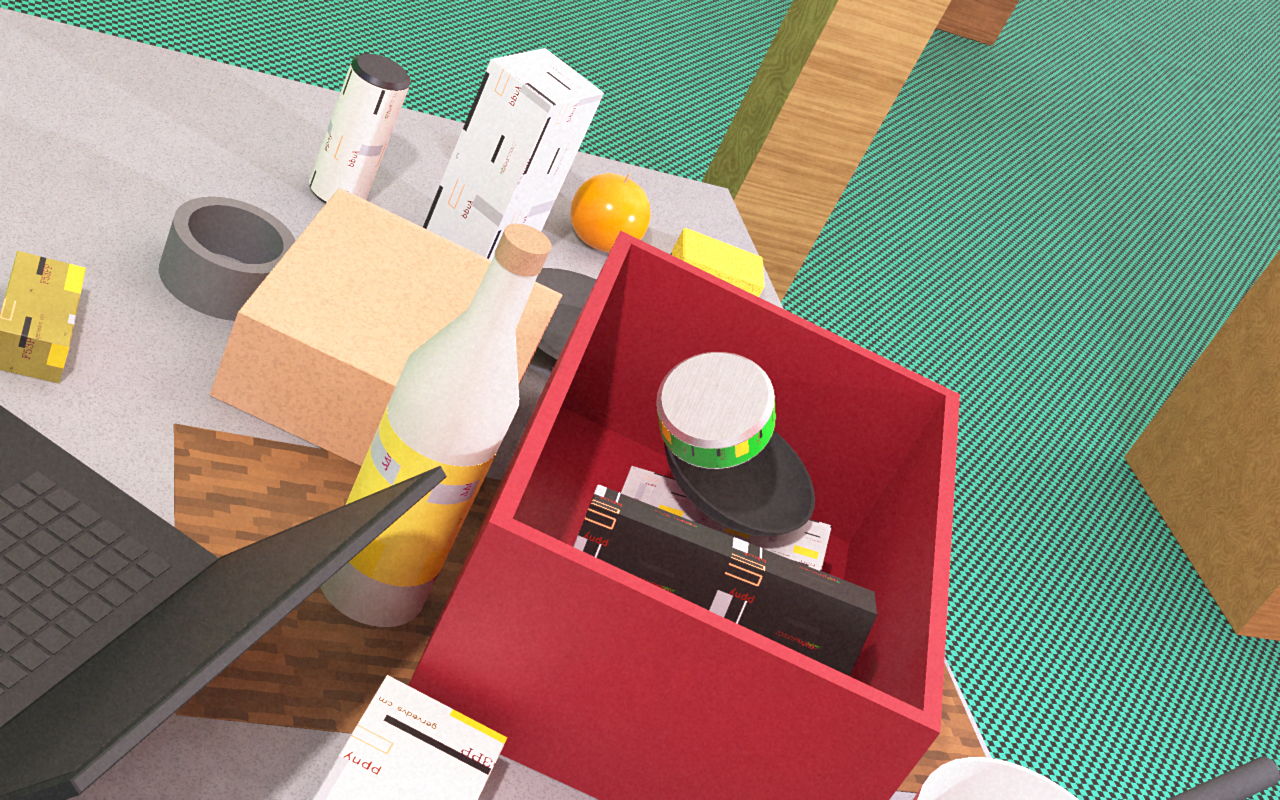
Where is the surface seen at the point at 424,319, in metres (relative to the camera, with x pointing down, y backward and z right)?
(-0.061, -1.316, -0.164)

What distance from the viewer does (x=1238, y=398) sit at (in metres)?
2.902

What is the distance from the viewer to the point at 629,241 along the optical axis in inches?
53.16

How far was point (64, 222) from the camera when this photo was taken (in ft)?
4.477

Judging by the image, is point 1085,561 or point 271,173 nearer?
point 271,173

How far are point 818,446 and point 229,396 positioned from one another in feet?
1.547

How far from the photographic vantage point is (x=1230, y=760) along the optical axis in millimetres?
2547

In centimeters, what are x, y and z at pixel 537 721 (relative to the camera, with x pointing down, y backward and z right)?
(20.4, -109.8, -6.5)

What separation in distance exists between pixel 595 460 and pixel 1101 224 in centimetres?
282.4

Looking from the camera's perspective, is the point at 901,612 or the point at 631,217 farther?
the point at 631,217

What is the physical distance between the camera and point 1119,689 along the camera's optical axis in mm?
2571

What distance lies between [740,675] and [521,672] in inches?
5.46

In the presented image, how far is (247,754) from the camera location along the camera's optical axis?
1.038 m

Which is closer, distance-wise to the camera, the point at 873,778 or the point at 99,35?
the point at 873,778

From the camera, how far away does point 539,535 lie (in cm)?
103.2

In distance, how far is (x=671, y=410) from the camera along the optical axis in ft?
4.062

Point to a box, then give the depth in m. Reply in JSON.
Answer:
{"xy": [39, 316], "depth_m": 1.211}

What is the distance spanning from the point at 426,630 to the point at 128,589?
8.00 inches
